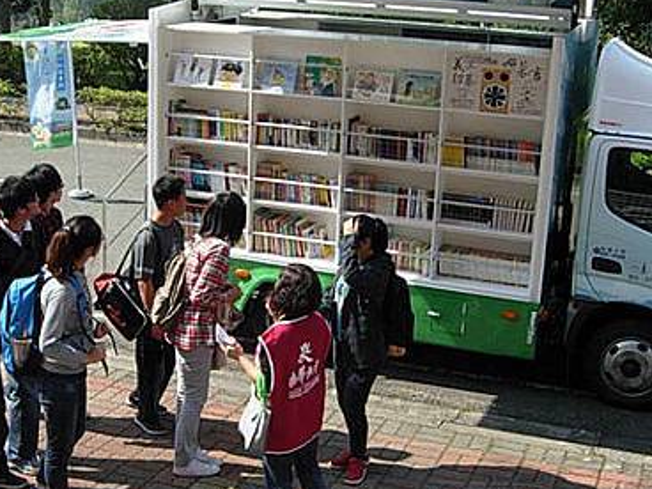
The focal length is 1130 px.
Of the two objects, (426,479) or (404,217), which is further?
(404,217)

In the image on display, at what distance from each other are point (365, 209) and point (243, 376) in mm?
1549

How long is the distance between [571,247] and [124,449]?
11.7 feet

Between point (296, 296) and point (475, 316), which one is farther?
point (475, 316)

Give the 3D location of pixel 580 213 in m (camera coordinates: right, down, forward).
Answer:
(1.79, -0.22, 8.09)

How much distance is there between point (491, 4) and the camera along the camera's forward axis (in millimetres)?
8645

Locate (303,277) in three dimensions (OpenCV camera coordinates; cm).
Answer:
(-11, 16, 540)

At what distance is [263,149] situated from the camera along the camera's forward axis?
28.4 feet

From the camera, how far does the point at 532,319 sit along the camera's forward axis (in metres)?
7.94

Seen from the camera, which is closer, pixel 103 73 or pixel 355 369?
pixel 355 369

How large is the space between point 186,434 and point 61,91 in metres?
4.36

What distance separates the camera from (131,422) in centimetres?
749

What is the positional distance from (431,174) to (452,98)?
0.64 metres

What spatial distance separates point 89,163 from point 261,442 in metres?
12.5

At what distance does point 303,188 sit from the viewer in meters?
8.64

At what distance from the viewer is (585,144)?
813 cm

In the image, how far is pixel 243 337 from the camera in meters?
8.92

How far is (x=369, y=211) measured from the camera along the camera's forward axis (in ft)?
27.9

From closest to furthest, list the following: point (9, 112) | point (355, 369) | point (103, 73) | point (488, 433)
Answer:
point (355, 369), point (488, 433), point (9, 112), point (103, 73)

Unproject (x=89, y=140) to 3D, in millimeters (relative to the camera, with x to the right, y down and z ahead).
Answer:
(-4157, -1822, 19779)

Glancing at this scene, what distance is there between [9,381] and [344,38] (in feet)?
11.0

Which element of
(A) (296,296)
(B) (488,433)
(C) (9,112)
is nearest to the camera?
(A) (296,296)

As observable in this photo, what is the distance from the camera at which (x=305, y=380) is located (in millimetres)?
5440
